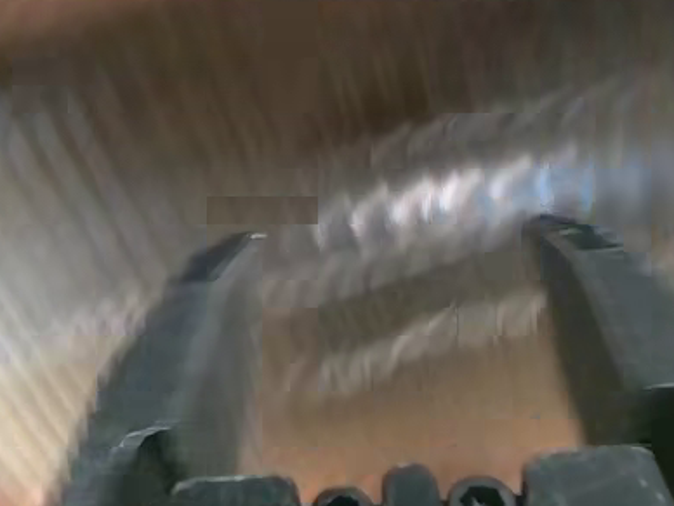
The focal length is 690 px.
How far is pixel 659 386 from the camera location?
0.243 ft

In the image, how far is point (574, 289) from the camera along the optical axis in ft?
0.305

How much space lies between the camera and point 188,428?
2.98 inches

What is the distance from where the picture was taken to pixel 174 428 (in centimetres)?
7.4

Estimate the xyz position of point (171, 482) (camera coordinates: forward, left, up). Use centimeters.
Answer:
(7.5, 1.8, -2.5)

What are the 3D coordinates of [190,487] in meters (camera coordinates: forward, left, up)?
(0.069, 0.014, -0.023)

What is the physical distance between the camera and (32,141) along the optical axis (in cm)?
15.7

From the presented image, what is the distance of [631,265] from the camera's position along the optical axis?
9.0 centimetres

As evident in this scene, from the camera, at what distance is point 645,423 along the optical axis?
77 millimetres

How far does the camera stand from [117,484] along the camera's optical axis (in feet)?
0.237

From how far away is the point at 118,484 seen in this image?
72 millimetres

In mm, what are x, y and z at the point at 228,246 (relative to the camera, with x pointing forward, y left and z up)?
(127, 20, 1)
